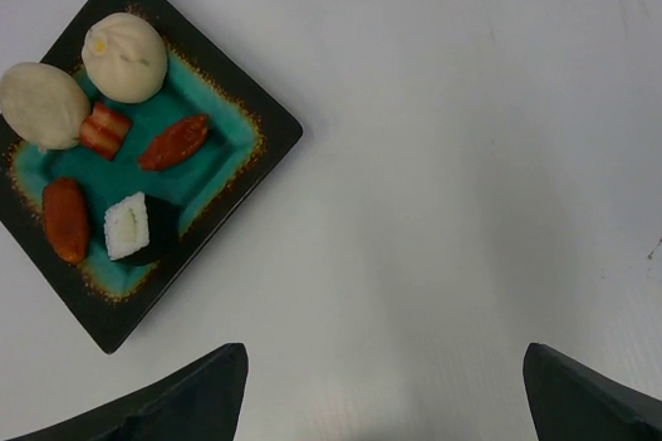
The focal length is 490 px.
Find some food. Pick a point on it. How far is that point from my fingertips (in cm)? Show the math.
Where the fingertips would meet: pixel (383, 356), depth ≈ 14.9 cm
Food: pixel (123, 48), depth ≈ 32.6 cm
Forward = object depth − fingertip depth = 32.6 − 14.9 = 17.7 cm
Right of the fingertips ≈ -17.6 cm
Down from the fingertips ≈ -18.3 cm
Distance = √(forward² + right² + down²) = √(17.7² + (-17.6)² + (-18.3)²) = 31.0 cm
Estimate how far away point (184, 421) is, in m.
0.10
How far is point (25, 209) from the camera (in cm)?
36.8
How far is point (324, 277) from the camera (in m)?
0.33
